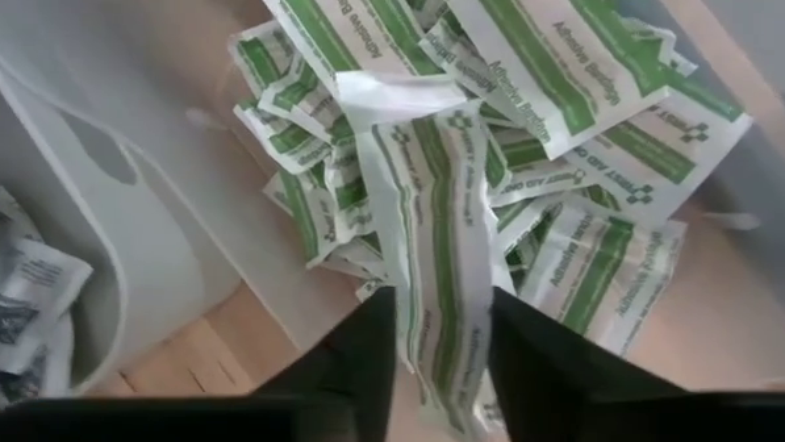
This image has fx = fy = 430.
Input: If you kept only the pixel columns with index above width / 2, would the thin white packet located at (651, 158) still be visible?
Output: yes
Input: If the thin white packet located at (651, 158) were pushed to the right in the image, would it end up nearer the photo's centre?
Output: no
